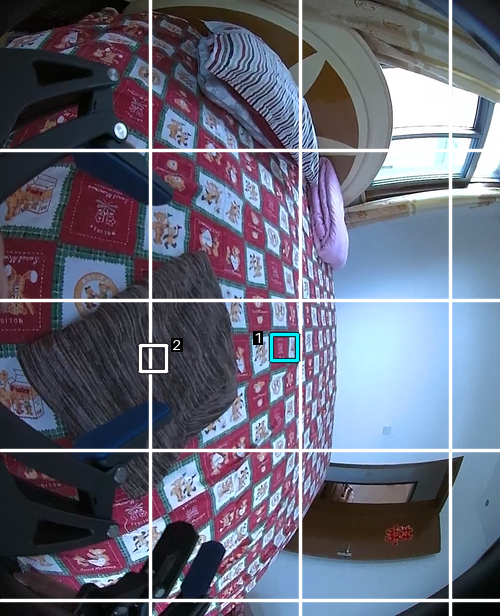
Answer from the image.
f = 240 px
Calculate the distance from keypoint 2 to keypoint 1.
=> about 42.9cm
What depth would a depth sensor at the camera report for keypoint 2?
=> about 23.9cm
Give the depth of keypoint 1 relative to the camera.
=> about 60.6cm
